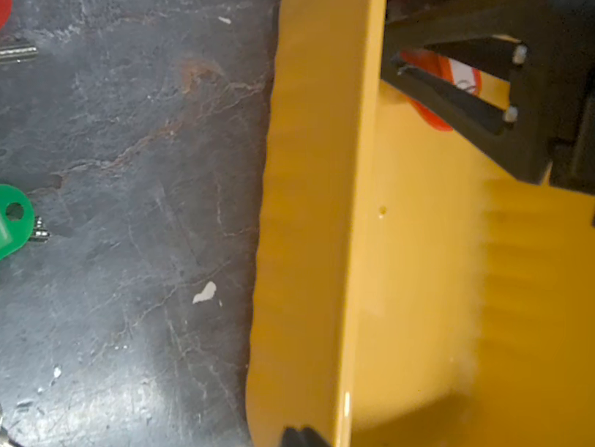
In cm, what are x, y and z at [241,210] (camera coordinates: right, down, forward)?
(-2.4, -0.5, 21.0)

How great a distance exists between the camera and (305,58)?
0.185 m

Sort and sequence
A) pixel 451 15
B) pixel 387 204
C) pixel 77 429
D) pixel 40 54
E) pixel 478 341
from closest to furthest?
1. pixel 40 54
2. pixel 77 429
3. pixel 451 15
4. pixel 387 204
5. pixel 478 341

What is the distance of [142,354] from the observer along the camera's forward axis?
185 mm

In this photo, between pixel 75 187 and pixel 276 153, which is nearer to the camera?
pixel 75 187

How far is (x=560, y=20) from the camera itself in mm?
168

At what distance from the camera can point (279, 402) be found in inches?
7.30

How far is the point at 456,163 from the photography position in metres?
0.289

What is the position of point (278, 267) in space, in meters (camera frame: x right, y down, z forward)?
(-0.009, 0.015, 0.193)

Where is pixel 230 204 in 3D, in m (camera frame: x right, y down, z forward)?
(-0.028, -0.007, 0.206)

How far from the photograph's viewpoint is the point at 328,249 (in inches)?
6.49

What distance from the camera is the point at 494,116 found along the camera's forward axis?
0.685ft

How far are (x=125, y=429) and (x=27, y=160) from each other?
0.102 m

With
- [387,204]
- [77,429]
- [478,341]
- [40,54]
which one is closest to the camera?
[40,54]

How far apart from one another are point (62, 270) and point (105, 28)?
8.5cm

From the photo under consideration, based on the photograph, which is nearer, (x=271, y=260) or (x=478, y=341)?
(x=271, y=260)

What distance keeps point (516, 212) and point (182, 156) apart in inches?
7.36

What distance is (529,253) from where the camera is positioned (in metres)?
0.297

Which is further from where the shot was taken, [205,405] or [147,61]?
[205,405]

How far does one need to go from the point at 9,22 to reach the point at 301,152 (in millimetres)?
111

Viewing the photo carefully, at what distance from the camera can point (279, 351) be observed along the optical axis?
18.8 cm

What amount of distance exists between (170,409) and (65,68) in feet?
0.424

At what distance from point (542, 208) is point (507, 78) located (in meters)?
0.081
